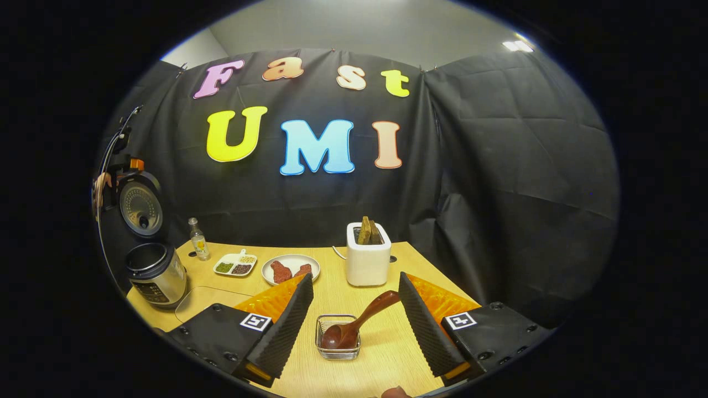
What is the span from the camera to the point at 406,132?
974 millimetres

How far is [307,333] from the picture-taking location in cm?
29.6

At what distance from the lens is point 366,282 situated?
49.7cm

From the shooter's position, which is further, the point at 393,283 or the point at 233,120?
the point at 233,120

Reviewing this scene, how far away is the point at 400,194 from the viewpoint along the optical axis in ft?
3.340

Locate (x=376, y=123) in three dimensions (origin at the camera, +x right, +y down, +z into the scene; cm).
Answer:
(11.8, -50.5, 90.6)

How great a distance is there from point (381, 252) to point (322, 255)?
327 millimetres

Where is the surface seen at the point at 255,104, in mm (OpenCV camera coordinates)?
(-528, -588, 695)

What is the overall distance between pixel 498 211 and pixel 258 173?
3.760 ft

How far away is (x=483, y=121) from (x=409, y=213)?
2.447 feet

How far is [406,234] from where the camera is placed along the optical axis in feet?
3.457

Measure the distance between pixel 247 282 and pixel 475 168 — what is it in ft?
3.650

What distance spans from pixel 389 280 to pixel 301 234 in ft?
1.763

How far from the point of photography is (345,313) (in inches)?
14.84

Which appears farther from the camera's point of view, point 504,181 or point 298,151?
point 298,151

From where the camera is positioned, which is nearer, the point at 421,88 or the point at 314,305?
the point at 314,305

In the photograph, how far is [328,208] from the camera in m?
0.903

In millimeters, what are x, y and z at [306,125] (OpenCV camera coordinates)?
(-248, -441, 799)

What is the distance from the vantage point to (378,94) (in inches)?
35.06

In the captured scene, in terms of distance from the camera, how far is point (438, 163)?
0.955 m

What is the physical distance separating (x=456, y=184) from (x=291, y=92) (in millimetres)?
1075

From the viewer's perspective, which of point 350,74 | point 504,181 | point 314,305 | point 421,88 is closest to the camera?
point 314,305

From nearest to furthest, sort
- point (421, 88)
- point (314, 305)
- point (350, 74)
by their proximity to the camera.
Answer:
1. point (314, 305)
2. point (350, 74)
3. point (421, 88)
